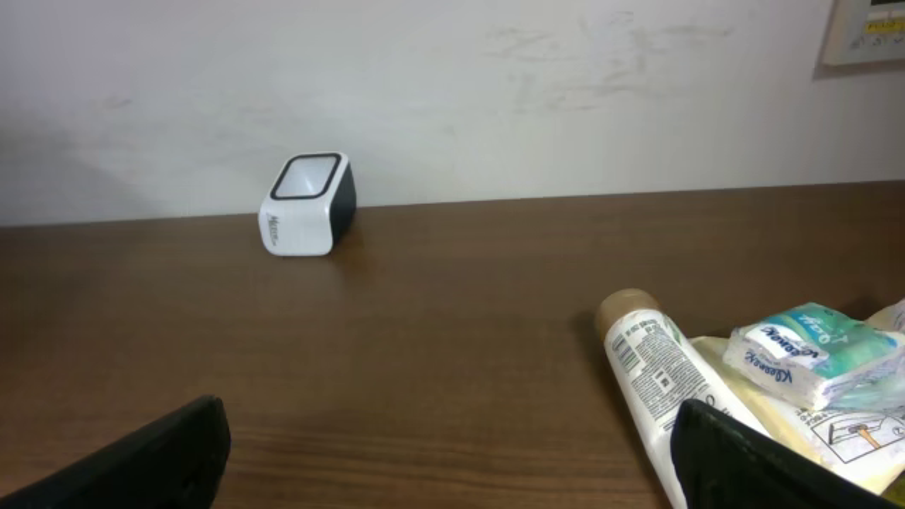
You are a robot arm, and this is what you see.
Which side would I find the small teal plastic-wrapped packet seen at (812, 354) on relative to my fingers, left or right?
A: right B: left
A
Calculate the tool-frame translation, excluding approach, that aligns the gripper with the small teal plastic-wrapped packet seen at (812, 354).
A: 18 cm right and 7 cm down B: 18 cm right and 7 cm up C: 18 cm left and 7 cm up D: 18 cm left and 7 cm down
A
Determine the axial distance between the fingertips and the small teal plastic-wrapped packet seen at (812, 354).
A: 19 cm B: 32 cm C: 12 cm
C
